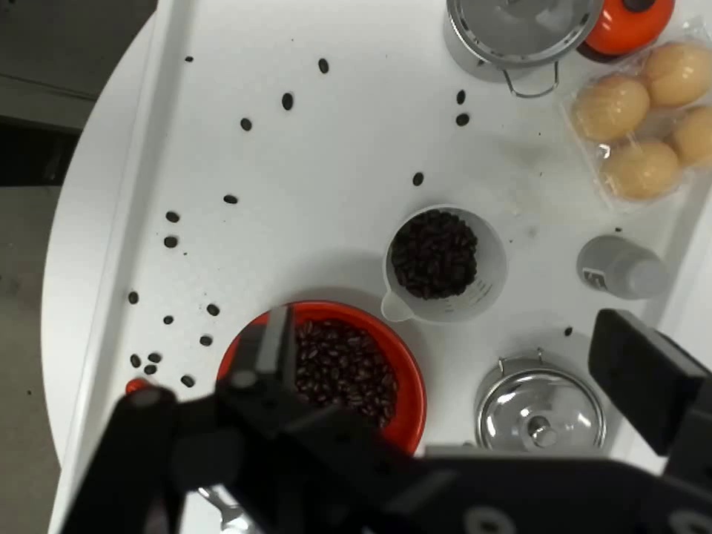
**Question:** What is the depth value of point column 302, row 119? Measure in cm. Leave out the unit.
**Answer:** 44.4

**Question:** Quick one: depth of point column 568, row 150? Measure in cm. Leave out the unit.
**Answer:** 43.5

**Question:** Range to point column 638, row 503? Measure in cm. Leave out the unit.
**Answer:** 8.0

